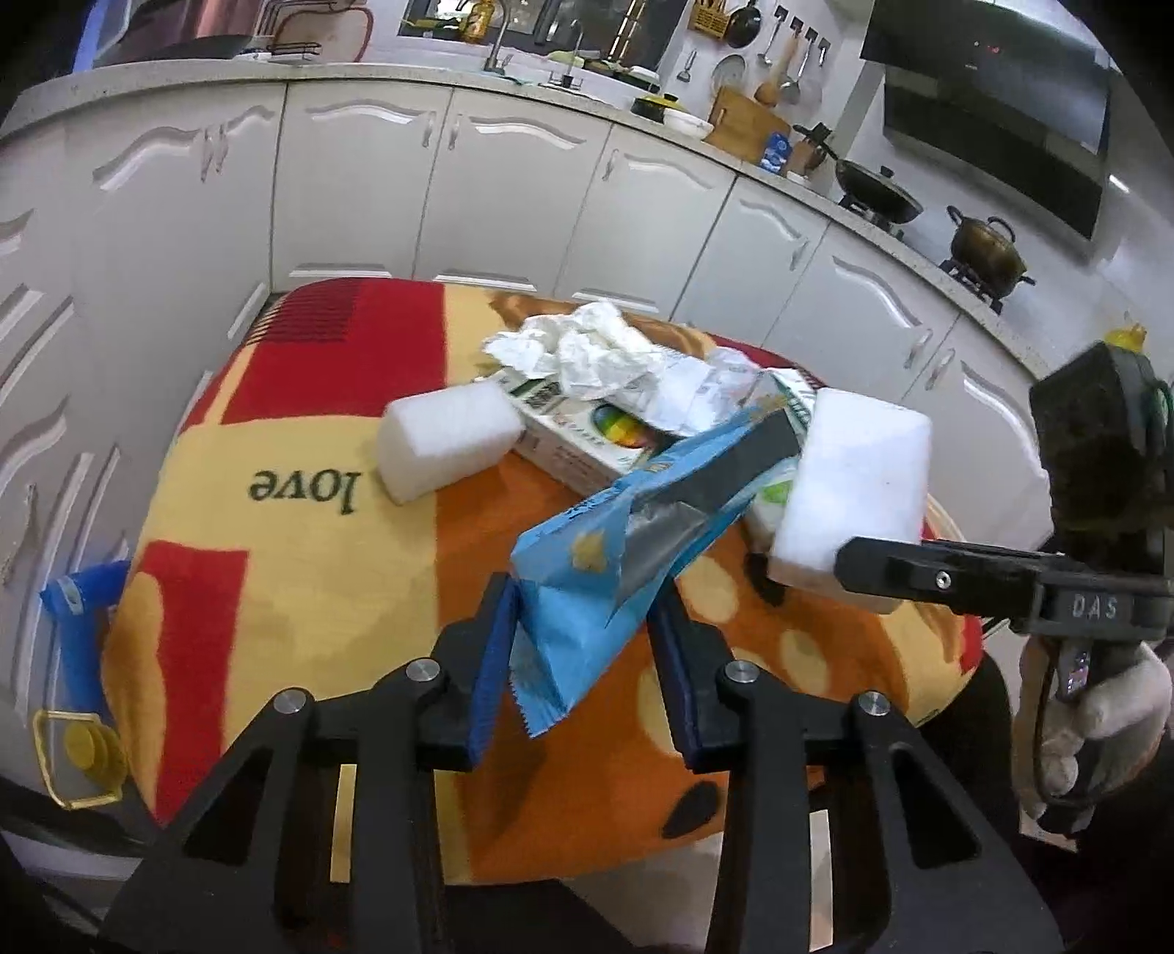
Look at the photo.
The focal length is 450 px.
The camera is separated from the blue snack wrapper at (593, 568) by 9.5 cm.
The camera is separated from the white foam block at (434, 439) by 17.1 cm.
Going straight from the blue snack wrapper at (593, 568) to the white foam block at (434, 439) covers 10.3 cm.
